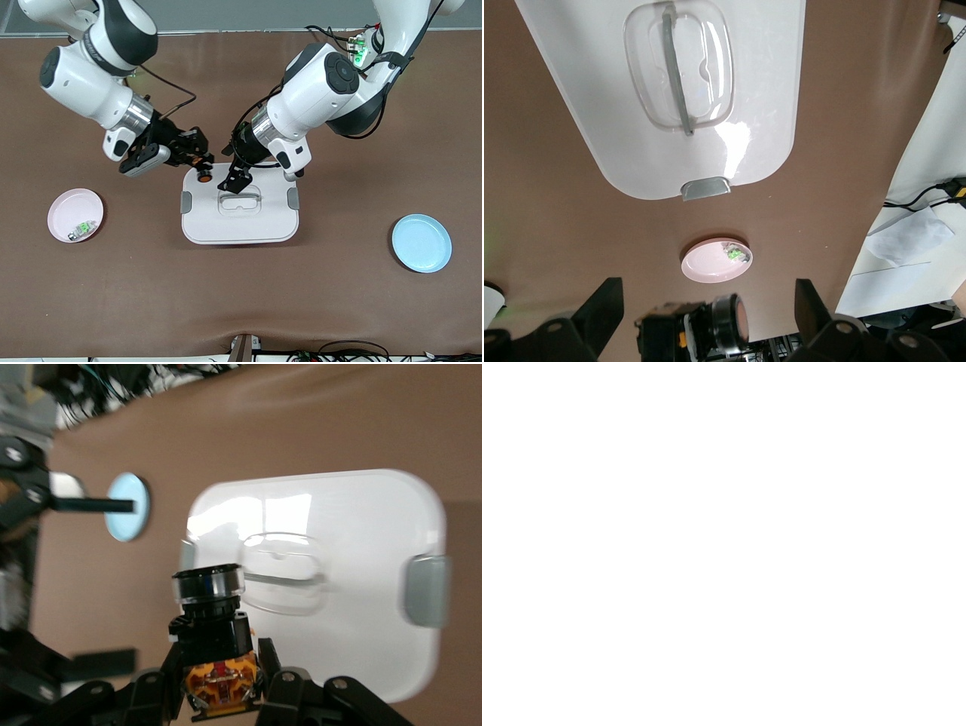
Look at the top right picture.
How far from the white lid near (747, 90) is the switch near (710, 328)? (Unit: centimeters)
23.0 cm

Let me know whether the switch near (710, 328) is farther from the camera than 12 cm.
Yes

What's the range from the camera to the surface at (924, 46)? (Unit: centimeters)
45.8 cm

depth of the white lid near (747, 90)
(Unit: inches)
12.0 in

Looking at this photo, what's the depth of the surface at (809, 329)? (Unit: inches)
4.9 in

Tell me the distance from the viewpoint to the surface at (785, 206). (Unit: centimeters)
66.9 cm

